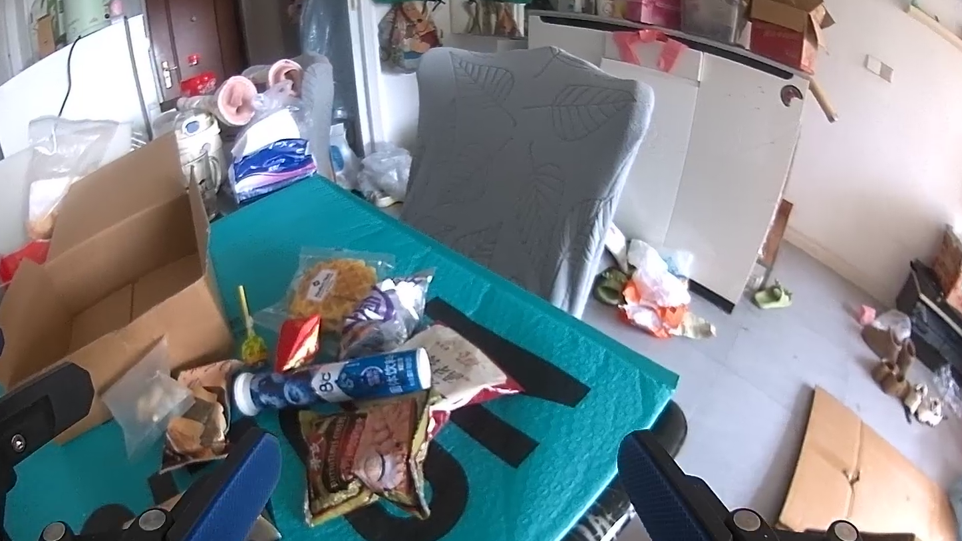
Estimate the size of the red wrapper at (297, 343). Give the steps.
True size ≈ 3.6 cm
Edge pixels: (296, 368), (299, 318)
Size in the image = sqrt((299 - 296)^2 + (368 - 318)^2) = 50 px
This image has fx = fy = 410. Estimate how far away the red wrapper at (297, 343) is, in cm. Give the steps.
Depth = focal length * true size / size in the image = 410 * 3.6 / 50 = 29.5 cm
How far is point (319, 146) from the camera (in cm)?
70.9
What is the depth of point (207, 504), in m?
0.068
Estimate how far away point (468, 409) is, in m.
0.291
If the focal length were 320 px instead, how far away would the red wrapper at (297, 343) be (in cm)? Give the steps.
Depth = focal length * true size / size in the image = 320 * 3.6 / 50 = 23.0 cm
